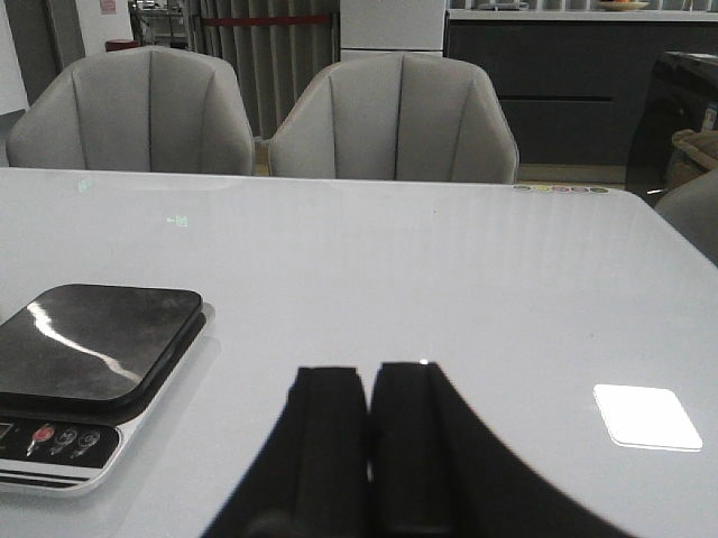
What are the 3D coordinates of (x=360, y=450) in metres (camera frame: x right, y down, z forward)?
(0.001, 0.031, 0.088)

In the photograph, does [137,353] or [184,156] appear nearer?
[137,353]

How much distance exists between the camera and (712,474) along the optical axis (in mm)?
339

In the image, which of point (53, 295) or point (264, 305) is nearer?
point (53, 295)

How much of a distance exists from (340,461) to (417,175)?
1088 millimetres

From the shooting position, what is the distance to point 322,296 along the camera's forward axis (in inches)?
21.18

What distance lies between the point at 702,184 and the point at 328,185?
0.51m

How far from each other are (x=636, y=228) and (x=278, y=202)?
0.47 m

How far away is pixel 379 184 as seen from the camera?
864 mm

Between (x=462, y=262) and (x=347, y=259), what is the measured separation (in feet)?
0.42

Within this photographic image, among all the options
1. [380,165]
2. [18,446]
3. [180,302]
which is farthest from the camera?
[380,165]

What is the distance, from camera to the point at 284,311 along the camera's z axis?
511 millimetres

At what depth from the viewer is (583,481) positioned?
334 mm

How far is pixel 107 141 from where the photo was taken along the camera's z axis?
1.18m

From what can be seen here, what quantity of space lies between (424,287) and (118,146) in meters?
0.90

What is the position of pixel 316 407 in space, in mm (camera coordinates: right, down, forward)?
(-7, 27, 99)

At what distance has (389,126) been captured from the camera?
1.15 meters

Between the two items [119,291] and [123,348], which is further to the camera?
[119,291]

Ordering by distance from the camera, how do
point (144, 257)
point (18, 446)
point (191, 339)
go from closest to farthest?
point (18, 446)
point (191, 339)
point (144, 257)

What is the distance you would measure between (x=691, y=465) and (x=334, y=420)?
34.4 centimetres

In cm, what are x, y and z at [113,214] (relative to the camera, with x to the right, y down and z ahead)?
(-32.3, -5.5, 74.3)

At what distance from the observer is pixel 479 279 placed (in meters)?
0.57

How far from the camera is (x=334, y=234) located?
0.68 metres
